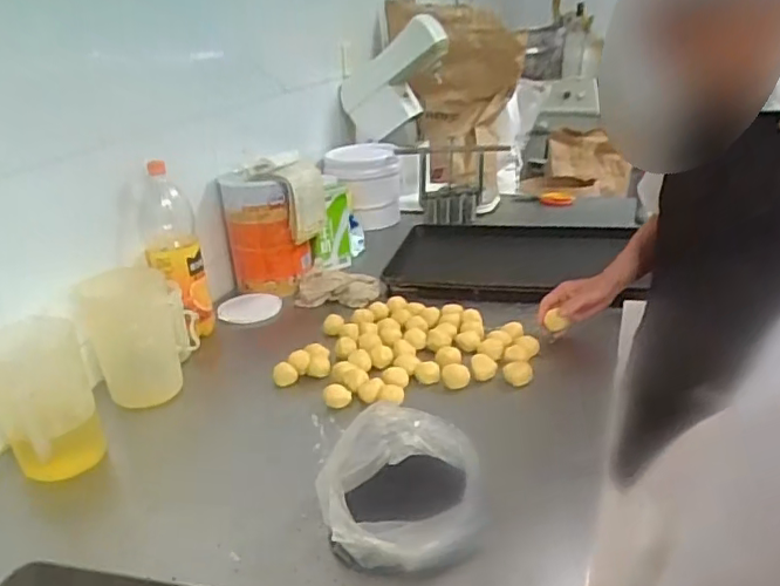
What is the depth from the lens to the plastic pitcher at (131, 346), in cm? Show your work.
Opposite edges: (112, 269), (166, 403)
Real size parallel to the image plane ≈ 23.4 cm
Size in pixels = √((166 − 112)² + (403 − 269)²) = 144 px
Focal length ≈ 660 px
Distance = focal length × real size ÷ size in pixels = 660 × 23.4 ÷ 144 = 107.2 cm
